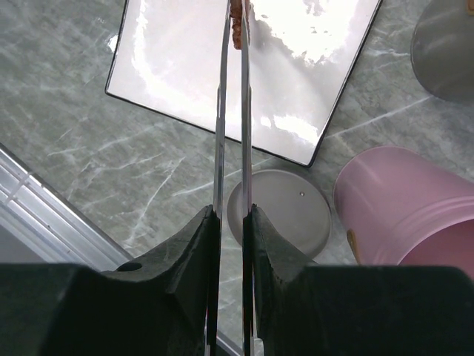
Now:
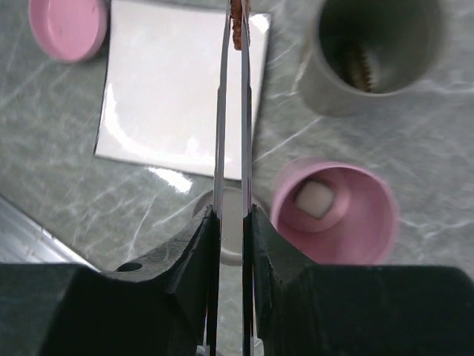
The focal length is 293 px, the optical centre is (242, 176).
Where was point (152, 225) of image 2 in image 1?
[172, 194]
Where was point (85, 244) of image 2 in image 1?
[84, 200]
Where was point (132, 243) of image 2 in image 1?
[145, 211]
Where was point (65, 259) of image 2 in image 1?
[58, 214]
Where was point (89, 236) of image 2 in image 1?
[89, 192]
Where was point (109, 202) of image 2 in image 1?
[119, 156]
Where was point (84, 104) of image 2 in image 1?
[95, 10]
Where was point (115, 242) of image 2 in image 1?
[122, 206]
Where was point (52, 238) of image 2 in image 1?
[42, 186]
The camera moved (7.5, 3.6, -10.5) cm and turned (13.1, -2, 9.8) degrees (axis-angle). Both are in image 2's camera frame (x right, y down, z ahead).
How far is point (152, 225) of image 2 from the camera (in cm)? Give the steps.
In image 1: (172, 194)
Lens distortion: small
With the camera's turn undone = (172, 194) rotated by (-13.1, 2, -9.8) degrees = (190, 274)
Parallax in y = 274 - 225 = 49 px
Pixels from centre = 274 - 176 = 98 px
Depth = (focal length · move down - pixels from centre · move ahead) / parallax = (293 · 3.6 - 98 · (-10.5)) / 49 = (1054.8 - (-1029)) / 49 = 2083.8 / 49 = 42.5 cm
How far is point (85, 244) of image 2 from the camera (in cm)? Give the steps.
In image 1: (84, 200)
Lens distortion: small
With the camera's turn undone = (84, 200) rotated by (-13.1, 2, -9.8) degrees = (101, 296)
Parallax in y = 296 - 244 = 52 px
Pixels from centre = 296 - 176 = 120 px
Depth = (focal length · move down - pixels from centre · move ahead) / parallax = (293 · 3.6 - 120 · (-10.5)) / 52 = (1054.8 - (-1260)) / 52 = 2314.8 / 52 = 44.5 cm
